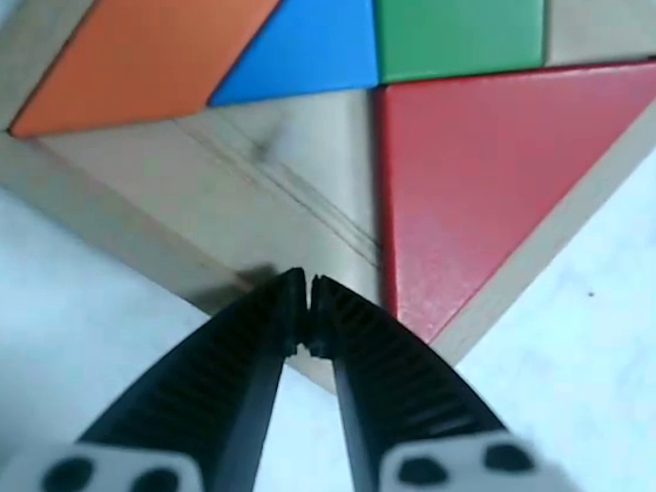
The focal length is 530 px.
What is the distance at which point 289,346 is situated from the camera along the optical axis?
0.124 metres

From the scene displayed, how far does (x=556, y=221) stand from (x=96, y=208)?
12.2 centimetres

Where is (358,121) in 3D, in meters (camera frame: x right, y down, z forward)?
(0.008, -0.033, 0.137)

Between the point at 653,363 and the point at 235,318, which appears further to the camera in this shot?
the point at 653,363

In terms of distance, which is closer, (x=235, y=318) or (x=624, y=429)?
(x=235, y=318)

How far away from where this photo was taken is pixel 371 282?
15.0 centimetres

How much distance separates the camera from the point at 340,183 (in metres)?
0.142

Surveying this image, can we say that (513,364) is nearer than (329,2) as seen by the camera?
No

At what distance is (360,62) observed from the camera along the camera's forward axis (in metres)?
0.128

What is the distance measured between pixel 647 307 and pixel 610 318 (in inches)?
0.48

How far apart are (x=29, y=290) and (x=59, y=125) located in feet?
0.143

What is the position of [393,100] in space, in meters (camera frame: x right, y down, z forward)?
(0.017, -0.037, 0.133)

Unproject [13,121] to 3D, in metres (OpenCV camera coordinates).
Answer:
(-0.072, -0.028, 0.122)

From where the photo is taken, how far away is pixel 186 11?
0.392ft

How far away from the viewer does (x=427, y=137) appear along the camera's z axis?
0.137 meters

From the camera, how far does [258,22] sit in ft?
0.402

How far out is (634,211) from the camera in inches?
6.07

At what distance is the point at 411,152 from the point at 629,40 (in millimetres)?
64

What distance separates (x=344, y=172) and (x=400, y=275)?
0.106 feet

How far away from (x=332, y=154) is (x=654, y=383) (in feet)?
0.420

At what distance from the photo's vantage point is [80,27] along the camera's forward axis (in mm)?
117
